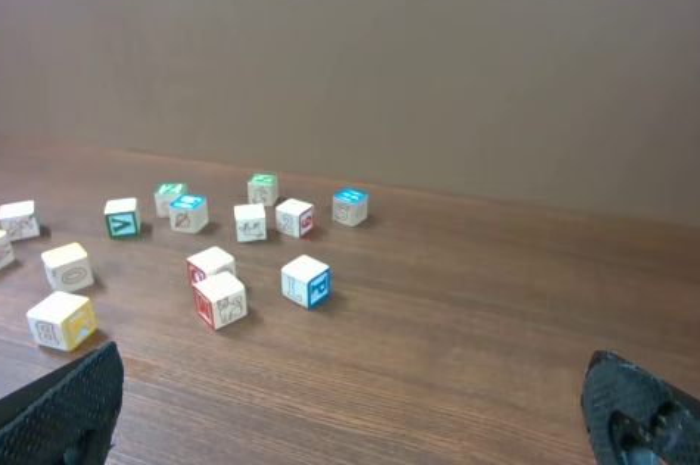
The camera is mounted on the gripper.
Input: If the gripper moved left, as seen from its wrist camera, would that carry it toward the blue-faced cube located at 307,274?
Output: yes
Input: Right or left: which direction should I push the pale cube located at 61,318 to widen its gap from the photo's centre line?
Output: left
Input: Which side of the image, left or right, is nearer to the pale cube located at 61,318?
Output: left
